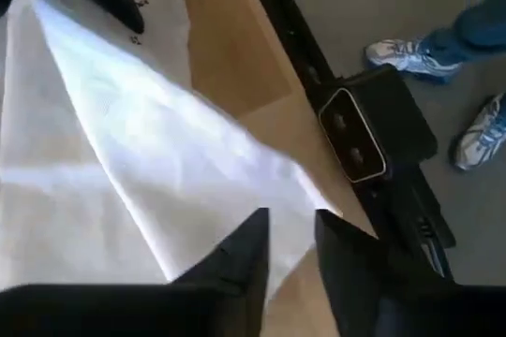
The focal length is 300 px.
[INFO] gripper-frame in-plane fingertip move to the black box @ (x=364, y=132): 32 mm to the right and 27 mm up
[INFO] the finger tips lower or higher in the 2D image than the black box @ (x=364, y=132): lower
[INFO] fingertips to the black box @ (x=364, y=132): 52 mm
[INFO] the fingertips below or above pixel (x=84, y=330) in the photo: above
